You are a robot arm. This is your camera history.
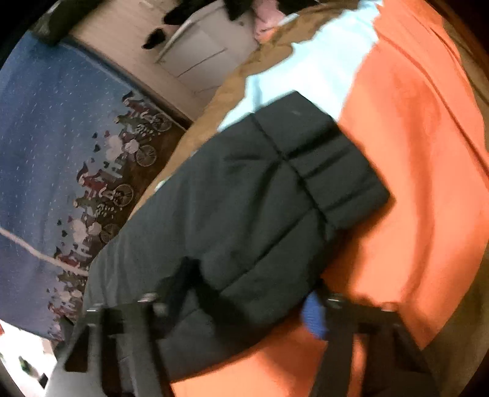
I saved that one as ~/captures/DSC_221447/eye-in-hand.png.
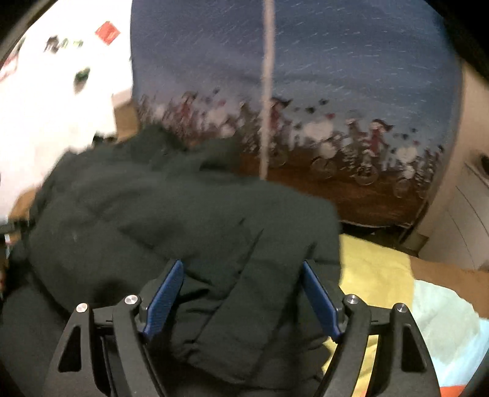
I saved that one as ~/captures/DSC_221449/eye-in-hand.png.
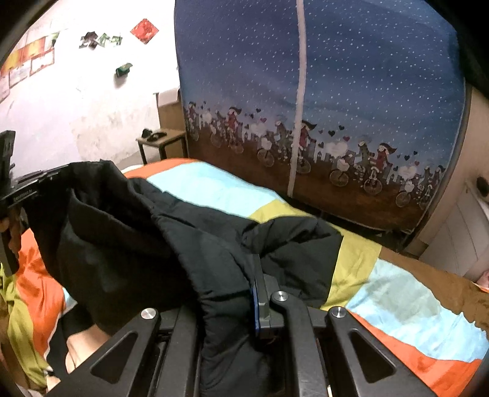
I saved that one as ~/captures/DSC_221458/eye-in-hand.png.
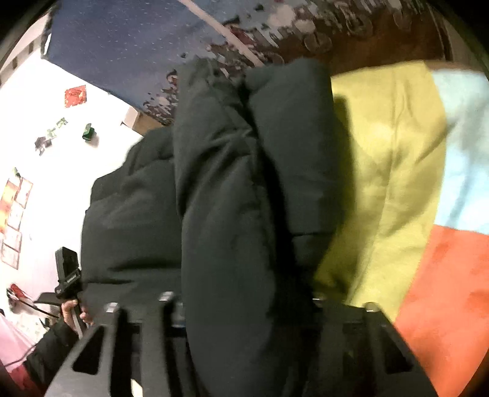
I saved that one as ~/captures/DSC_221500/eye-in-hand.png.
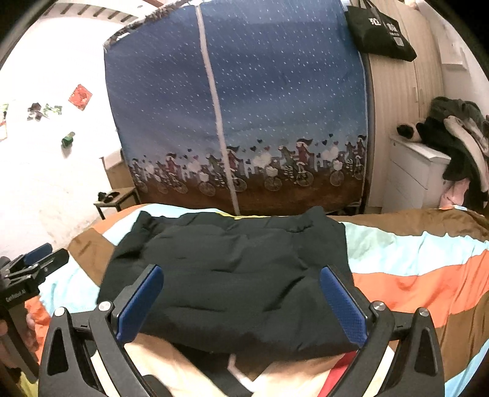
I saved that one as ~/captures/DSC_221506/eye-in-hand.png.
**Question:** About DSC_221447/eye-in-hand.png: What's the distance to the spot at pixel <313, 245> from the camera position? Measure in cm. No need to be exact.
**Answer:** approximately 8 centimetres

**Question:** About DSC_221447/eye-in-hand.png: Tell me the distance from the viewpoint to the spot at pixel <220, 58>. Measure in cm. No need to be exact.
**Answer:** approximately 44 centimetres

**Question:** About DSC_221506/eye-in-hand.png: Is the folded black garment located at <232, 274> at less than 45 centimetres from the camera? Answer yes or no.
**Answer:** yes

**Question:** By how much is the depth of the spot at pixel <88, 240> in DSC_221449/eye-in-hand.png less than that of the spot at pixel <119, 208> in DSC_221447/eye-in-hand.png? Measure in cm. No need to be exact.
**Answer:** 53 centimetres

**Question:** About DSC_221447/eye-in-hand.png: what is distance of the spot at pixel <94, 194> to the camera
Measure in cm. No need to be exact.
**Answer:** approximately 56 centimetres

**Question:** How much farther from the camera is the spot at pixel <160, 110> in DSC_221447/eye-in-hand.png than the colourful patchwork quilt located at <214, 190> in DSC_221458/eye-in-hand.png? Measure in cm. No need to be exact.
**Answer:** 19 centimetres

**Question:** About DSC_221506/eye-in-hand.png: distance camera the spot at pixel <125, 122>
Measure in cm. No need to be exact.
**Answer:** approximately 95 centimetres

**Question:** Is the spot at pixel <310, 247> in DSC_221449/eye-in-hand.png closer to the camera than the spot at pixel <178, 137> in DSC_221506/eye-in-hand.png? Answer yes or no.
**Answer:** yes

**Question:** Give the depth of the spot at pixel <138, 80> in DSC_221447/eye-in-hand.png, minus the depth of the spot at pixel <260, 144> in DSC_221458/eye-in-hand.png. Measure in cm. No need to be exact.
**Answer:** -31 centimetres

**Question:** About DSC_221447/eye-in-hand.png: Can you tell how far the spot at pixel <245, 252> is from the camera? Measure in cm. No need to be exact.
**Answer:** approximately 9 centimetres

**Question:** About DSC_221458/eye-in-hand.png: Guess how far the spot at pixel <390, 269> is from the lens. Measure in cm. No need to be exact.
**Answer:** approximately 30 centimetres

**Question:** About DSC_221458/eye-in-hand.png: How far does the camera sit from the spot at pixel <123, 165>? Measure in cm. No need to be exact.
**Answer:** approximately 178 centimetres

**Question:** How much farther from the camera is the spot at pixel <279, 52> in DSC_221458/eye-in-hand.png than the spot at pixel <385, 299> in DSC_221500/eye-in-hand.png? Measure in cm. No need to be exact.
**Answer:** 48 centimetres

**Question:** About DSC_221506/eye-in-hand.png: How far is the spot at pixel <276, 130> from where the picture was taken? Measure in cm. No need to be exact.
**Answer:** approximately 83 centimetres

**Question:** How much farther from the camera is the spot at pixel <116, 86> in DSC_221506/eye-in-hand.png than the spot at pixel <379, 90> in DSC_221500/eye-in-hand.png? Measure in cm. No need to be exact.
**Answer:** 71 centimetres

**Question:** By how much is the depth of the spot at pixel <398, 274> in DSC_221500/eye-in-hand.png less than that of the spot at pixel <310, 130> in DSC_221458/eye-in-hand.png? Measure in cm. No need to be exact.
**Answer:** 62 centimetres

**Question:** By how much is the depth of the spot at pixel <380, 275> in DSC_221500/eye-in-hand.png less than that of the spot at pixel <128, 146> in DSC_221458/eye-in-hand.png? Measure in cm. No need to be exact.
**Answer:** 177 centimetres

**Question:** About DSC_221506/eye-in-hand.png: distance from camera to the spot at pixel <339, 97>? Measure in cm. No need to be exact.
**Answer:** approximately 71 centimetres

